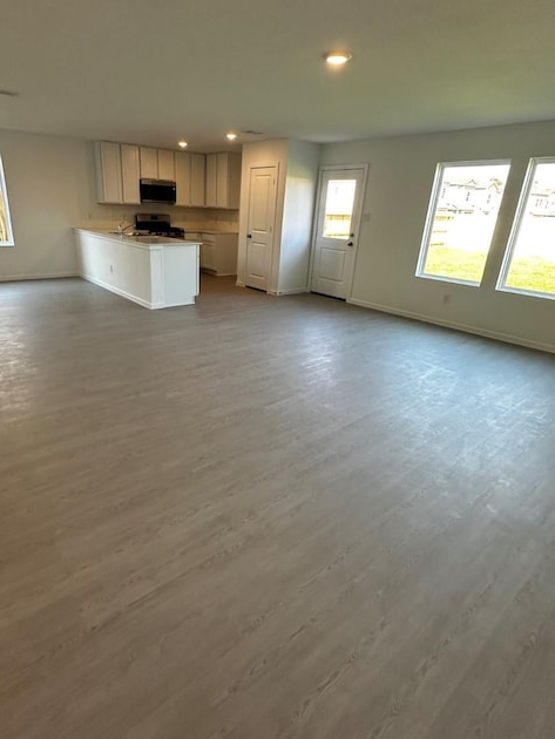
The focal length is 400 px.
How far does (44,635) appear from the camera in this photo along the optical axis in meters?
1.42

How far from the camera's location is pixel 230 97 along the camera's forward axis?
3869 millimetres

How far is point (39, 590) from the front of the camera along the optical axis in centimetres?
157

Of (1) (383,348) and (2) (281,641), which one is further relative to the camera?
(1) (383,348)

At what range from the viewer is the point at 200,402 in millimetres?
3145

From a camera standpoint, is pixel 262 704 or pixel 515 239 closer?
pixel 262 704

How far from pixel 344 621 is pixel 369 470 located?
102 centimetres

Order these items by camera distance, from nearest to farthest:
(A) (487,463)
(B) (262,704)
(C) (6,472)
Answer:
(B) (262,704) → (C) (6,472) → (A) (487,463)

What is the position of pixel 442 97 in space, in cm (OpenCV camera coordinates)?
(151, -253, 375)

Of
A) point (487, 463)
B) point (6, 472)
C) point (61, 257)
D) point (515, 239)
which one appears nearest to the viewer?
point (6, 472)

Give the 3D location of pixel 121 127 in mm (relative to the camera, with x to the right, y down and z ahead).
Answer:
(-2289, -3542, 5490)

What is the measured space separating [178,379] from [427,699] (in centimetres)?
270

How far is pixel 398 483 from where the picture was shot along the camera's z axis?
2442 mm

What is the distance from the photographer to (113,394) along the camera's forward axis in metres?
3.16

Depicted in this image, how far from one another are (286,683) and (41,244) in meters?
7.63

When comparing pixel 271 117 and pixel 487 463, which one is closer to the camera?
pixel 487 463

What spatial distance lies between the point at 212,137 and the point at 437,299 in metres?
4.28

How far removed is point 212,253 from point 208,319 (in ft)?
12.0

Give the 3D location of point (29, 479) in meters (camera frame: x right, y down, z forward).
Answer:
(-1.40, 0.61, 2.16)

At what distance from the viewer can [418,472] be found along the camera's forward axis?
2560mm

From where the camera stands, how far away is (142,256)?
539 cm

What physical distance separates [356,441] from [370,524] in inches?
30.1

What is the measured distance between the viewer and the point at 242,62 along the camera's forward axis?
2891 mm
